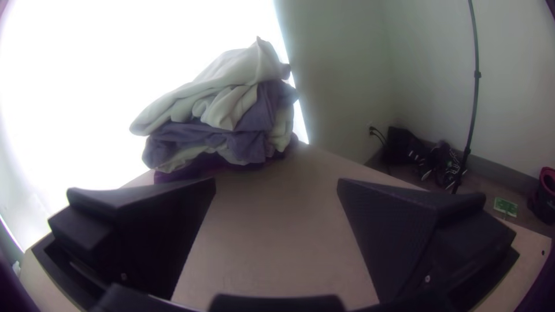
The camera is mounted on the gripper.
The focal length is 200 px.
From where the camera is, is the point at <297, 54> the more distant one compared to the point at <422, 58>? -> no
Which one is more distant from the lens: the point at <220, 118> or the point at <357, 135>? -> the point at <357, 135>
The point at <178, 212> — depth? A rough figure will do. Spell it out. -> sixty-eight millimetres
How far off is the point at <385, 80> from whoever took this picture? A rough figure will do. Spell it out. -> one thousand two hundred seventy-seven millimetres
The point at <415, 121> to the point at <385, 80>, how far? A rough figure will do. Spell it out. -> four hundred thirty-four millimetres
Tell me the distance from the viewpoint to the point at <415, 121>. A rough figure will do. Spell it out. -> one thousand three hundred thirty-one millimetres
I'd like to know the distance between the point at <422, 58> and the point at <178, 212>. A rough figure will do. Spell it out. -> one thousand five hundred fifty millimetres
